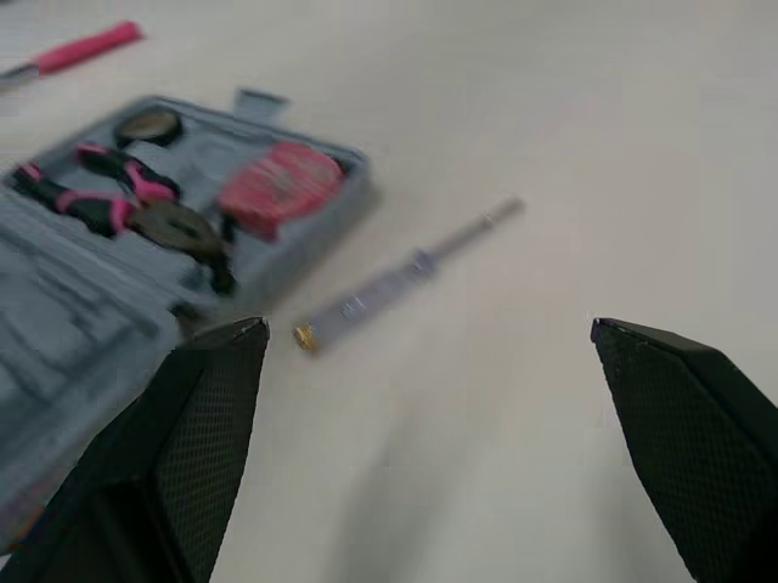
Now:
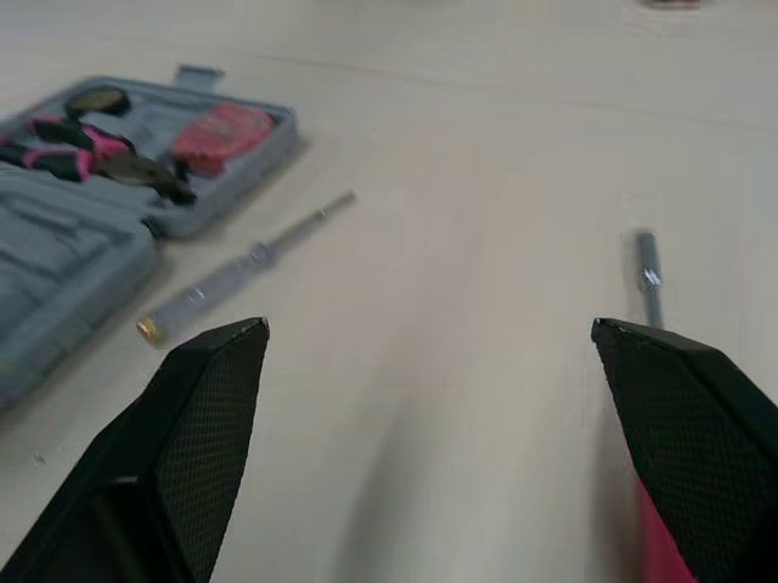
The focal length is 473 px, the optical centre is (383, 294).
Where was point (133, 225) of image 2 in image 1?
[159, 313]
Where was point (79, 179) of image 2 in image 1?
[112, 234]
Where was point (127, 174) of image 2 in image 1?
[164, 233]
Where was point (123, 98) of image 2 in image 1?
[176, 124]
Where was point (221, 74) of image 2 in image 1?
[286, 102]
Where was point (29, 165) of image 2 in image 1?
[63, 210]
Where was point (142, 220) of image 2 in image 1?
[172, 306]
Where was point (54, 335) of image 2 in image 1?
[42, 477]
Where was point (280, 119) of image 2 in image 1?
[350, 168]
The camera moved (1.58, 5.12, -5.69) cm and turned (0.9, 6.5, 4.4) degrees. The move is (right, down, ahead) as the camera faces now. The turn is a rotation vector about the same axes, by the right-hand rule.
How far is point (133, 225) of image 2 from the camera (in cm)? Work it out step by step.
In image 1: (159, 313)
Lens distortion: small
With the camera's turn undone = (159, 313) rotated by (-0.9, -6.5, -4.4) degrees = (92, 342)
Shift in y = 342 − 225 = 117 px
Pixels from centre = 342 − 294 = 48 px
Depth = (focal length × move down − pixels from centre × move ahead) / shift = (473 × 5.12 − 48 × (-5.69)) / 117 = (2421.76 − (-273.12)) / 117 = 2694.88 / 117 = 23.0 cm
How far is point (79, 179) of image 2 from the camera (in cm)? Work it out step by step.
In image 1: (112, 234)
Lens distortion: small
With the camera's turn undone = (112, 234) rotated by (-0.9, -6.5, -4.4) degrees = (32, 262)
Shift in y = 262 − 179 = 83 px
Pixels from centre = 262 − 294 = -32 px
Depth = (focal length × move down − pixels from centre × move ahead) / shift = (473 × 5.12 − (-32) × (-5.69)) / 83 = (2421.76 − 182.08) / 83 = 2239.68 / 83 = 27.0 cm
